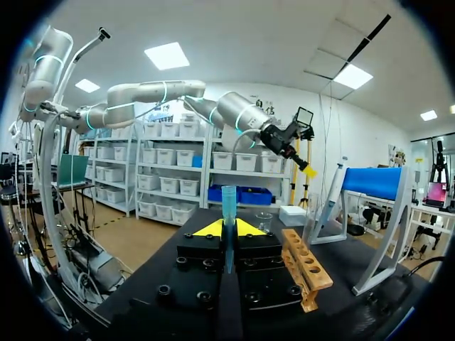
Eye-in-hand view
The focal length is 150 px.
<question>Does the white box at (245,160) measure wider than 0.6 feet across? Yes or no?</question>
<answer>Yes.</answer>
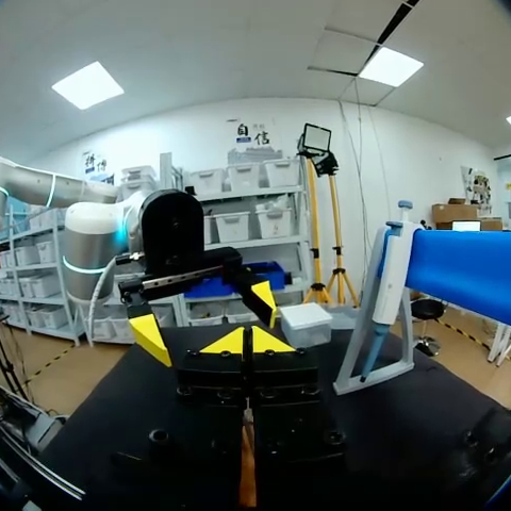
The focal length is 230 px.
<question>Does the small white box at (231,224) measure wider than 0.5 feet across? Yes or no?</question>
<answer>Yes.</answer>
